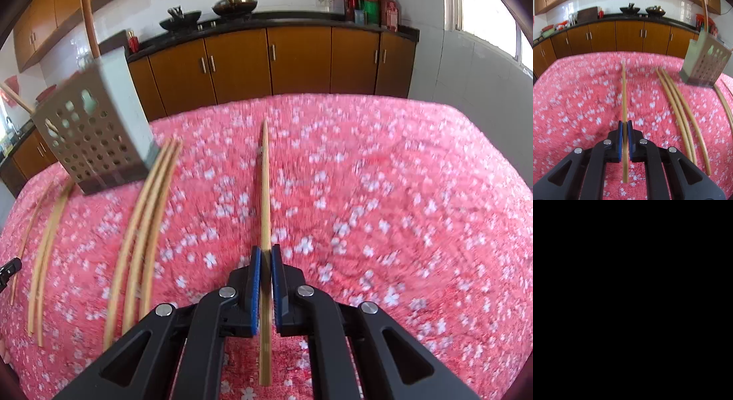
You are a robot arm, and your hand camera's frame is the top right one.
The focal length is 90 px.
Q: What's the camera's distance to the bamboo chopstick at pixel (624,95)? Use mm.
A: roughly 164 millimeters
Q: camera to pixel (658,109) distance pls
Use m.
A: roughly 0.157 meters
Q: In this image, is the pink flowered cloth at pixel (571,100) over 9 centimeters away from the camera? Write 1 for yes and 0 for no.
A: 1
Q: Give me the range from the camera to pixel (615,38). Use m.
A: roughly 1.085 meters
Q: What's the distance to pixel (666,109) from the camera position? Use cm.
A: roughly 15.9 centimeters
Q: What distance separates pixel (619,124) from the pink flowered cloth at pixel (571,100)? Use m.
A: roughly 0.117 meters
